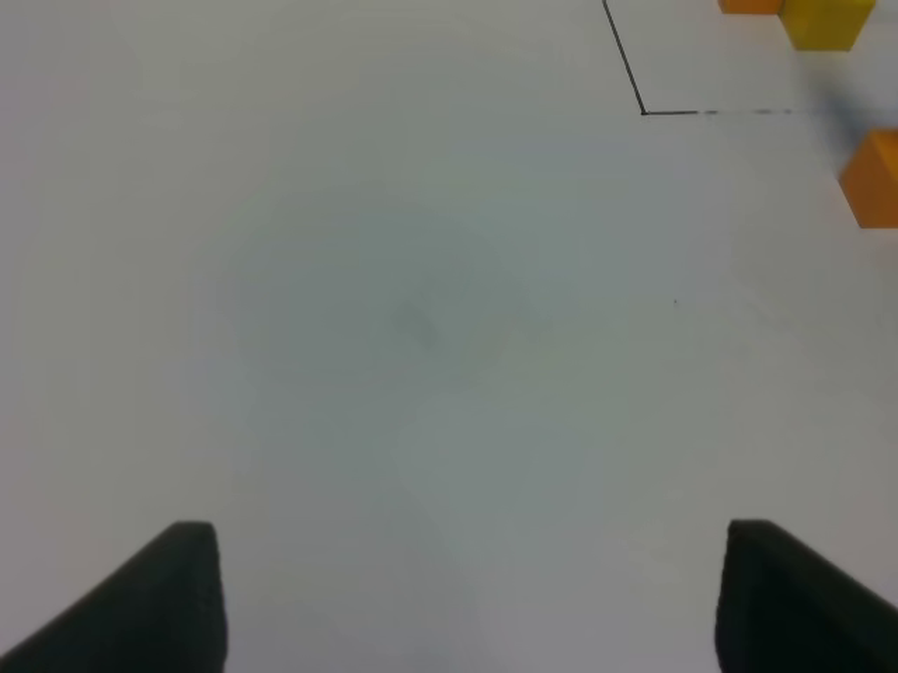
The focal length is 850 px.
**Sideways adjustment for the orange block at (x=867, y=181)? Measure in centimetres. Digits only. Use signs: + is right.**
+22.4

**Depth of the orange block at (x=867, y=181) from the viewer? Measure in centimetres. Digits only.**
47.1

